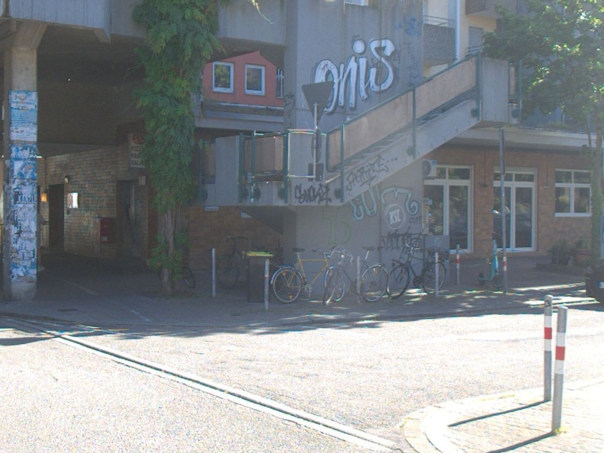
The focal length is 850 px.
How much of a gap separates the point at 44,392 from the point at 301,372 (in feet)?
8.74

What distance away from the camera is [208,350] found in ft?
35.2

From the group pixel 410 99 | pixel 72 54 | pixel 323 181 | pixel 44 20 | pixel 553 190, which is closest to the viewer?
pixel 44 20

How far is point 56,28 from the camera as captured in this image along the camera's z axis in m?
15.2

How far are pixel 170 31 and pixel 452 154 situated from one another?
1247 cm

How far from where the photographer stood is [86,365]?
9609 mm

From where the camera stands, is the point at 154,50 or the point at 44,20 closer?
the point at 44,20

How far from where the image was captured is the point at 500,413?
7.25 metres

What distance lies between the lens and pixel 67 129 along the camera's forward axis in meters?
23.9

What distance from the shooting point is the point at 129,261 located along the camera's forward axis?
78.7ft

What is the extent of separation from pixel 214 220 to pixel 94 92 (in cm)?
595

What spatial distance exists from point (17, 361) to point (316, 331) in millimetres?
4556

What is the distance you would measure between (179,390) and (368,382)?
189cm

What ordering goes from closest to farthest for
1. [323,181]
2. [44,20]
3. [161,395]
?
[161,395], [44,20], [323,181]

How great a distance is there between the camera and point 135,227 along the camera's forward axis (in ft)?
79.7

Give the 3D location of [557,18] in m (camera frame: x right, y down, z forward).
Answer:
(6.52, -5.07, 22.14)

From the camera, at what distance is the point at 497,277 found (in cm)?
1955

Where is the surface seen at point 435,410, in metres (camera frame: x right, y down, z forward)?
(1.14, 1.50, 7.39)

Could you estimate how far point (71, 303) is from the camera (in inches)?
631

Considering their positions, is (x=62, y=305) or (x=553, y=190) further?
(x=553, y=190)

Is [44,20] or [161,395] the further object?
[44,20]

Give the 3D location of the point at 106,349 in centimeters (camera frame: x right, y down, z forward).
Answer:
(-249, 149, 1073)

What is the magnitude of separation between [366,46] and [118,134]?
9.33 metres
